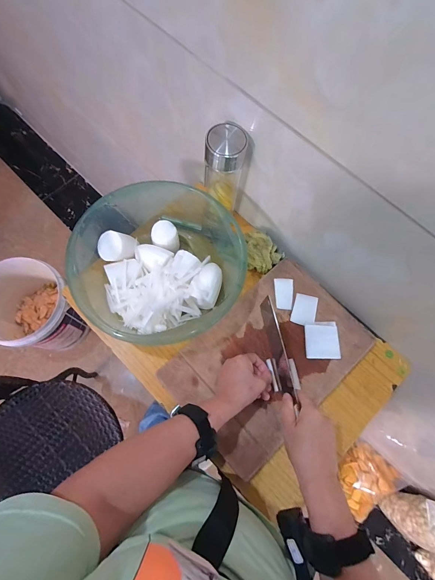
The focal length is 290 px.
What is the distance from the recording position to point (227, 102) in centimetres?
46.9

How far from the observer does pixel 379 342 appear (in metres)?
0.59

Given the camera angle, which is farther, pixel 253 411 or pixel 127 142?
pixel 127 142

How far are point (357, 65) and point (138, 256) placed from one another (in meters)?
0.41

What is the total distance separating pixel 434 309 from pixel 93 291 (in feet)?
1.91

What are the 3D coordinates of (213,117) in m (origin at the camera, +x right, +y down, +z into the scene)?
(-0.010, -0.290, 0.509)

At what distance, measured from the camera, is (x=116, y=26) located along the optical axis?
1.777 ft

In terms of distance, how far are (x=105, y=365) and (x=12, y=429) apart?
449mm

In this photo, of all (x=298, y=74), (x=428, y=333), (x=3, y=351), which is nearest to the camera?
(x=298, y=74)

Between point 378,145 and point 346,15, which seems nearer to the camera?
point 346,15

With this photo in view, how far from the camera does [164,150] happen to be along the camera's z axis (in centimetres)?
69.3

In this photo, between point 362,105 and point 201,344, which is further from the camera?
point 201,344

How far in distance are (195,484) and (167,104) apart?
0.66 metres

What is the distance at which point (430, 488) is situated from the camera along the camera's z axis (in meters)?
0.96

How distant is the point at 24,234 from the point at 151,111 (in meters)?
1.09

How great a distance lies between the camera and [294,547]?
33.9 centimetres

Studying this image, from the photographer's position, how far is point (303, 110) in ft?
1.28

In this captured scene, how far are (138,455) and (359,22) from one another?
0.48 metres

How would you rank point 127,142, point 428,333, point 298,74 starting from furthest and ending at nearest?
1. point 127,142
2. point 428,333
3. point 298,74

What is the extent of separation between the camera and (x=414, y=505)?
0.98 m

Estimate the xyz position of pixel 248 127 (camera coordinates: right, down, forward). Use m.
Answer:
(0.047, -0.253, 0.474)

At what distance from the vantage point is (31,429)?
76.8 centimetres

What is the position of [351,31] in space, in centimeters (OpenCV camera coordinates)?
(12.5, -24.3, 29.6)
